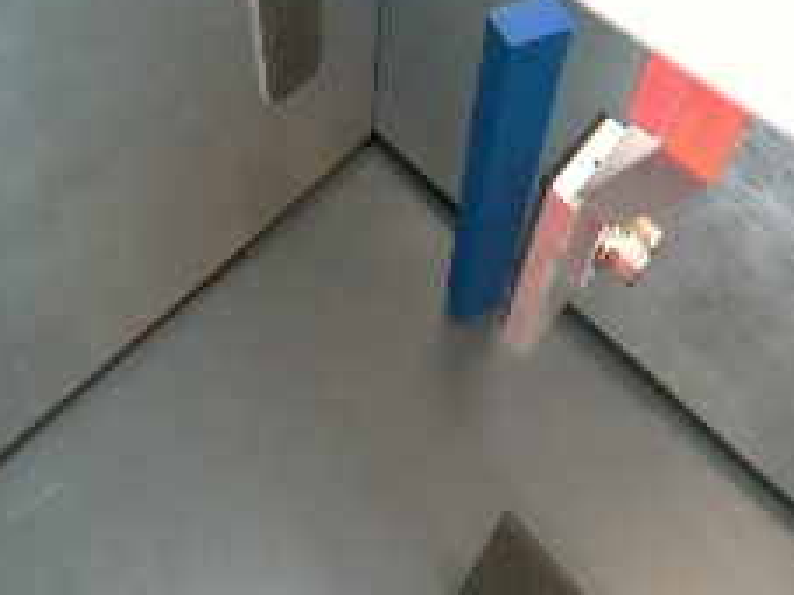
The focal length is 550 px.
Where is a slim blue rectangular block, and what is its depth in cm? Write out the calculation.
Pixel: (508, 155)
Edge pixels: (465, 151), (537, 163)
Size in pixels = √((537 - 465)² + (163 - 151)²) = 73 px
Real size ≈ 3.6 cm
Depth = focal length · real size / size in pixels = 550 · 3.6 / 73 = 27.1 cm
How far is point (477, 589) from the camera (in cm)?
25.7
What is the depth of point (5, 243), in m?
0.292
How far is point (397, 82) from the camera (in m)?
0.403
